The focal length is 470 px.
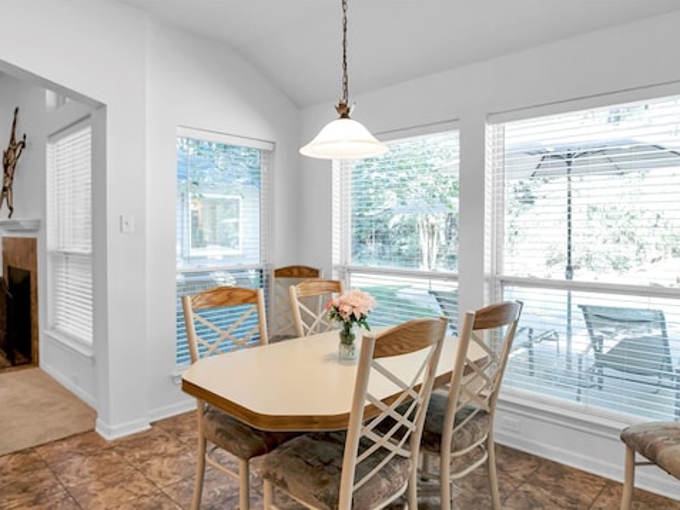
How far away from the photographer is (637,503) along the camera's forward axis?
2288 mm

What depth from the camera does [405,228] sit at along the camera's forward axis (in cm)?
366

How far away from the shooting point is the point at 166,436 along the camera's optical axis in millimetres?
3183

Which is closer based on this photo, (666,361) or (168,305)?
(666,361)

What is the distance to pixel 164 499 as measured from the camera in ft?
7.96

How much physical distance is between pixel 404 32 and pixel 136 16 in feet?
5.82

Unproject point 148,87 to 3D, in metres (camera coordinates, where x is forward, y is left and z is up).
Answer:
(3.39, 1.33, 1.17)

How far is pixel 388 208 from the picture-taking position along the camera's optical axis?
3783 mm

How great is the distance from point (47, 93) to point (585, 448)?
16.4 ft

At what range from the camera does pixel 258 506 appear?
92.5 inches

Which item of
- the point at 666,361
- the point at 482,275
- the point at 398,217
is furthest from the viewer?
the point at 398,217

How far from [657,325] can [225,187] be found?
3.24 meters

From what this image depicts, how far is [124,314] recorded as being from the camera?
3.21 meters

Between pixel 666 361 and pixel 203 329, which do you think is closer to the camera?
pixel 666 361

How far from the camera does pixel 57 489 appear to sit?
2.55 meters

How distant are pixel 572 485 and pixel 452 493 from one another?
67cm

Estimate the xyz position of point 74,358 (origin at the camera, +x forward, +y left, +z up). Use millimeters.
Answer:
(4036, 2182, -854)

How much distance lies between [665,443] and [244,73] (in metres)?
3.74

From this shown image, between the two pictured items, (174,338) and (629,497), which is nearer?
(629,497)

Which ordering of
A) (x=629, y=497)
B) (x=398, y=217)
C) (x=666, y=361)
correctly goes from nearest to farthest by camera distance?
(x=629, y=497) < (x=666, y=361) < (x=398, y=217)

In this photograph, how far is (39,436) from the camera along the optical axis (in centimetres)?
321

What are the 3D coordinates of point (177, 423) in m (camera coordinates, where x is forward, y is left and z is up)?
(3.40, 1.14, -1.19)

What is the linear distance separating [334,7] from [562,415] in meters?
2.95
